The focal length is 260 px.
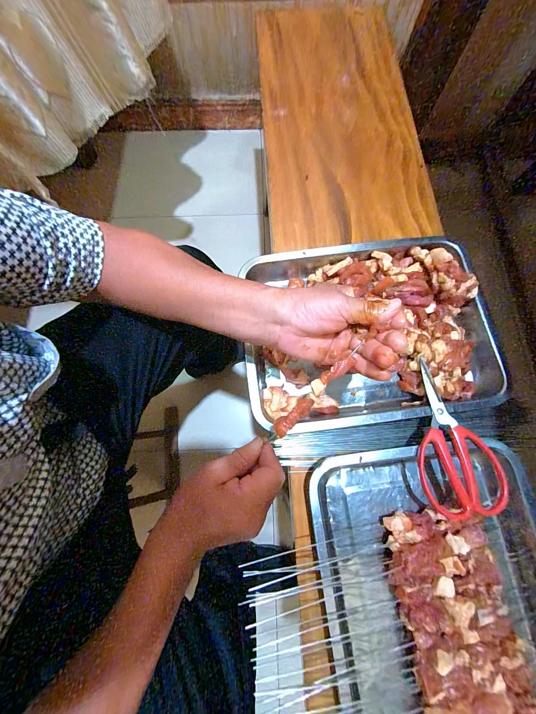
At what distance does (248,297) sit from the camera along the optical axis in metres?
0.251

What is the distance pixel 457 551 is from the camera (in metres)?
0.301

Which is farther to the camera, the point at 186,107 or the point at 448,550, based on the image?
the point at 186,107

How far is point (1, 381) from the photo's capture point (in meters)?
0.201

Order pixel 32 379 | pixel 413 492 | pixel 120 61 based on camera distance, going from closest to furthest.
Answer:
pixel 32 379 < pixel 413 492 < pixel 120 61

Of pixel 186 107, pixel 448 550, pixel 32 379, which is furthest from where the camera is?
pixel 186 107

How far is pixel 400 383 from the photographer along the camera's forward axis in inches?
14.92

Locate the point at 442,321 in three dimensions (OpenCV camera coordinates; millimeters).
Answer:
(252, -51, 376)

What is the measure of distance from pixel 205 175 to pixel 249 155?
208 mm

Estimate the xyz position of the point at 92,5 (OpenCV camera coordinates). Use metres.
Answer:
(-0.243, -0.487, 0.360)

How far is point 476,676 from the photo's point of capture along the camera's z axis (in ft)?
0.890

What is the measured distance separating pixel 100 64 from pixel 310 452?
0.678 m

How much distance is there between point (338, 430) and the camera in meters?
0.356

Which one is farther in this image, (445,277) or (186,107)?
(186,107)

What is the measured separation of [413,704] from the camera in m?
0.275

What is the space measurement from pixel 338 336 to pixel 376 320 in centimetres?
4.0

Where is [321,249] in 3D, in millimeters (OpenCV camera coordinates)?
(81, -164, 398)

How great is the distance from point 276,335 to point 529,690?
46.8 cm

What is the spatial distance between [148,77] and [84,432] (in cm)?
59.4

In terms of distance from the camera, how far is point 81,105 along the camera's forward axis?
434 mm

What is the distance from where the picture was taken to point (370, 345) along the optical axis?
0.248 meters

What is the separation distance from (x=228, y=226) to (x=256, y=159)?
30.7 cm
